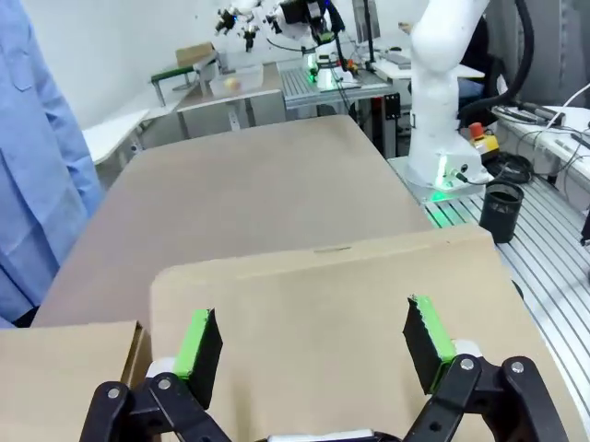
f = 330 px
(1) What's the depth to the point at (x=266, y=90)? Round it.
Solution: I'd say 1.59 meters.
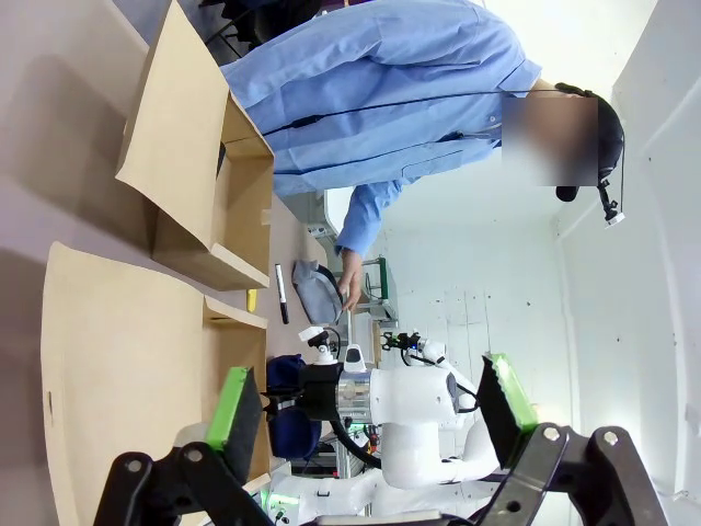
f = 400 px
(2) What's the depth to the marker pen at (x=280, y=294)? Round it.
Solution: I'd say 0.87 meters.
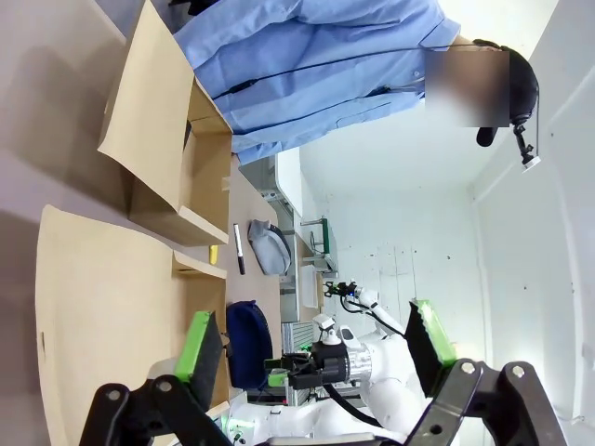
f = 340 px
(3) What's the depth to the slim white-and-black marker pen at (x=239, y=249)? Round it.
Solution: I'd say 0.88 meters.
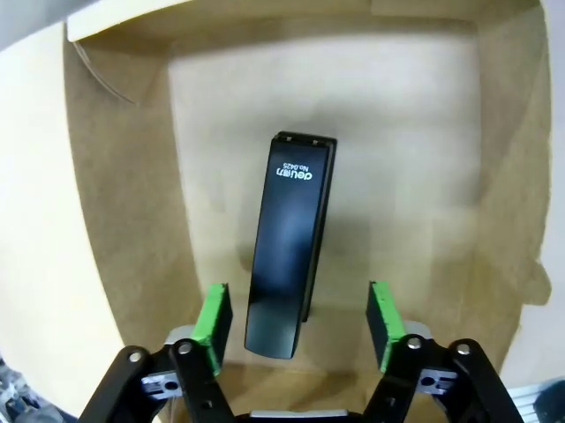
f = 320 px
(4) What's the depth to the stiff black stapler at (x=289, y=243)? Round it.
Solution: I'd say 0.15 meters.
